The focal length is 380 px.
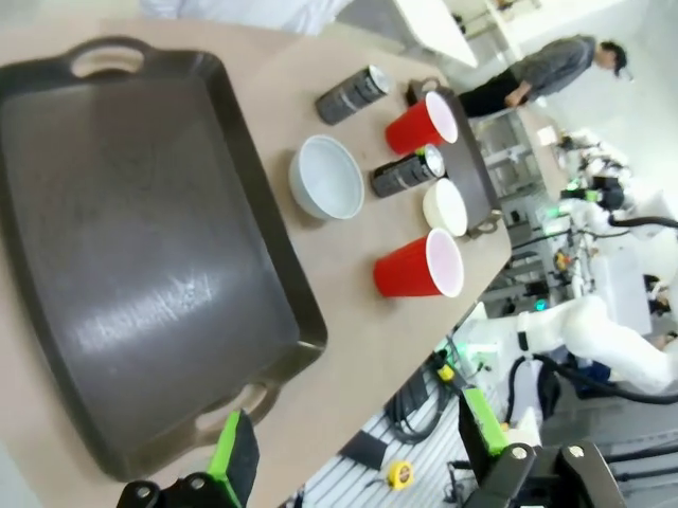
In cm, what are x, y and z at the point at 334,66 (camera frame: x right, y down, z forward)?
(0.6, -38.5, 68.8)

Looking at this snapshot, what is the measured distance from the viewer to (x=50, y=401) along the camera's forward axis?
0.238 m

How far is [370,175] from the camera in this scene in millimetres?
667

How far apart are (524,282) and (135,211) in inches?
166.97

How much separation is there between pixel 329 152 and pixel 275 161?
0.277 ft

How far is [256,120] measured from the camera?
0.497m

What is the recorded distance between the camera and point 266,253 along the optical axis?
445 mm

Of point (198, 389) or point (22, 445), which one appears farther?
point (198, 389)

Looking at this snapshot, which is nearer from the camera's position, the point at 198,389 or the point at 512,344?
the point at 198,389

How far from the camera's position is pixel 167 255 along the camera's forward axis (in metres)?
0.348

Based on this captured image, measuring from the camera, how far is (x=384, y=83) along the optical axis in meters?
0.539

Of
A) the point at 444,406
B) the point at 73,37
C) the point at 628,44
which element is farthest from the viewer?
the point at 628,44

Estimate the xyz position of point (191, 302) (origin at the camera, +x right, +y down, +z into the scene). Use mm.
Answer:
(-137, 39, 360)

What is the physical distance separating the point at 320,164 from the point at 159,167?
24.6 cm

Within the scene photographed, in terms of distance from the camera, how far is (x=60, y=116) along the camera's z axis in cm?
27.7

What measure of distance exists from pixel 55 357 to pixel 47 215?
4.69 inches

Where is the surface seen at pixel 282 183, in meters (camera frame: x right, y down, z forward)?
(-0.066, -0.107, 0.512)

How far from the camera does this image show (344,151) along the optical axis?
555 millimetres

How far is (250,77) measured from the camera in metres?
0.502

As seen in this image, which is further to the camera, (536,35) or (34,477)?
(536,35)

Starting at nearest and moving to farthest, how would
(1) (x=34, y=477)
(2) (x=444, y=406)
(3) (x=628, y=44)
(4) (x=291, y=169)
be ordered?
(1) (x=34, y=477)
(4) (x=291, y=169)
(2) (x=444, y=406)
(3) (x=628, y=44)

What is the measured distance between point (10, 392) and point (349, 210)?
18.42 inches

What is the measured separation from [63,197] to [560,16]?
5.085m
